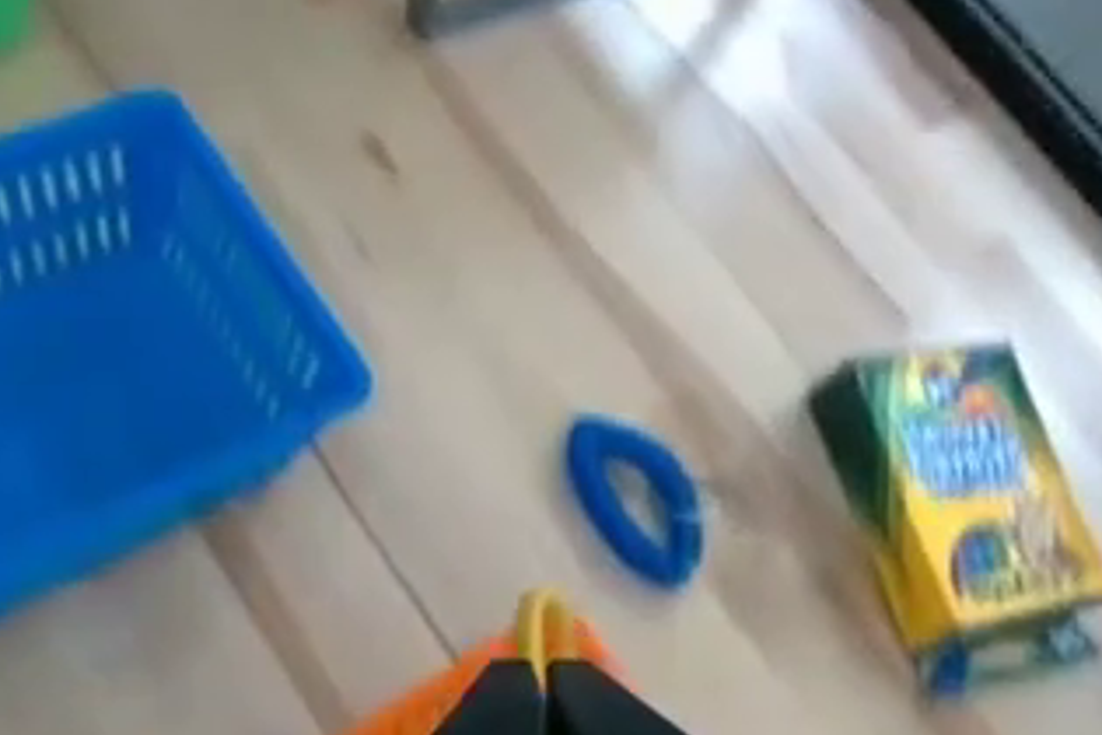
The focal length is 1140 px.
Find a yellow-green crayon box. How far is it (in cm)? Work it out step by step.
Position in the image: (995, 568)
Edge pixels: (908, 354), (1034, 670)
Apparent size = sqrt((1034 - 908)^2 + (670 - 354)^2) = 340 px
Real size ≈ 11.6 cm
Distance from the camera = focal length * real size / apparent size = 1140 * 11.6 / 340 = 38.9 cm
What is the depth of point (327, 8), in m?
0.428
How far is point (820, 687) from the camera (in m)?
0.365
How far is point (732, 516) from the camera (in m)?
0.383
